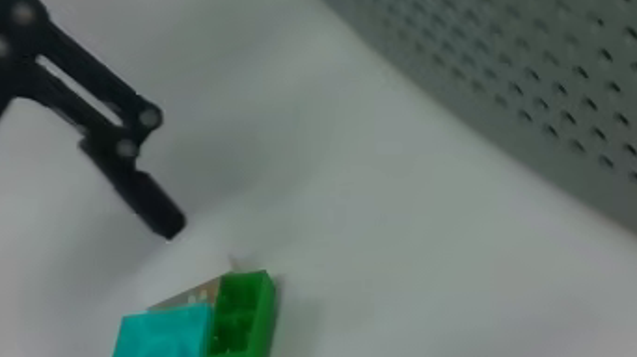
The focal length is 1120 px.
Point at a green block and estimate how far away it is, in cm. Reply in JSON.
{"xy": [244, 305], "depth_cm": 34.7}
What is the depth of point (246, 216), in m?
0.388
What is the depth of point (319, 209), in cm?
37.6
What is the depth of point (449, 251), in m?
0.340
